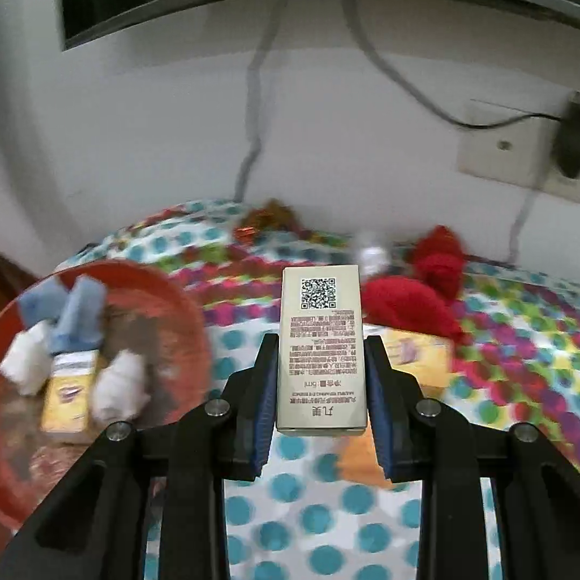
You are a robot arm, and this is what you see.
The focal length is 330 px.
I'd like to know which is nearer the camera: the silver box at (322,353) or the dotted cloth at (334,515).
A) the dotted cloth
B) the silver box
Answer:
B
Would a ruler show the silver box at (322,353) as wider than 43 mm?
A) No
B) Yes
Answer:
A
